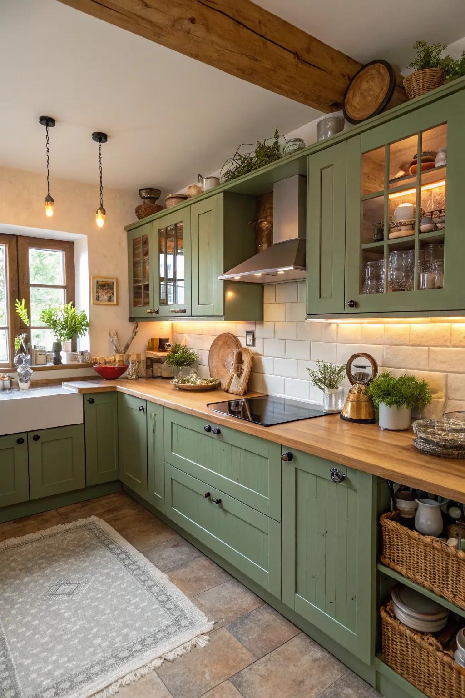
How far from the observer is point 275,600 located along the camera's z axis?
2.01 metres

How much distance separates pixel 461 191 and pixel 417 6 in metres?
0.83

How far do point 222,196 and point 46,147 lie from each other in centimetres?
133

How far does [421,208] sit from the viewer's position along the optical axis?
1.67 m

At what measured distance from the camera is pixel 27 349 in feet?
11.7

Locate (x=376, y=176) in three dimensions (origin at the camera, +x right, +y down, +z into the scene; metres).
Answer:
(0.63, -0.75, 1.82)

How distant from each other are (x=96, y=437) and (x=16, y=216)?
189cm

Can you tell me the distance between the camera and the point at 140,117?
256 cm

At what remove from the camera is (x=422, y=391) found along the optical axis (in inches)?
73.8

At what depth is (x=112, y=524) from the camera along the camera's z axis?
290 centimetres

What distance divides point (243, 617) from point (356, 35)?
107 inches

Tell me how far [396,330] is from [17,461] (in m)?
2.67

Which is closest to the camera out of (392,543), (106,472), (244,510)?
(392,543)

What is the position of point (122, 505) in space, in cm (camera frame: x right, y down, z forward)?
(-84, 120, 321)

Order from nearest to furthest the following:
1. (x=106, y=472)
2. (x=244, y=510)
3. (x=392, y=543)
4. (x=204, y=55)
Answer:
(x=392, y=543) → (x=204, y=55) → (x=244, y=510) → (x=106, y=472)

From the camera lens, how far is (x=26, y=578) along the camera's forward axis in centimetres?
229

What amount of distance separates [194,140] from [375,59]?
1.27 metres

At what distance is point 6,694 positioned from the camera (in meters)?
1.57

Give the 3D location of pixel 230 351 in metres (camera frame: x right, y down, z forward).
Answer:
(-0.01, 0.02, 3.16)

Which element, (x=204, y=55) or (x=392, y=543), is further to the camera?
(x=204, y=55)

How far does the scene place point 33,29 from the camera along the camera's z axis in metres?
1.81

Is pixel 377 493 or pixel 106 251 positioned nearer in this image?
pixel 377 493

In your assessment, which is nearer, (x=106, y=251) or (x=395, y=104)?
(x=395, y=104)
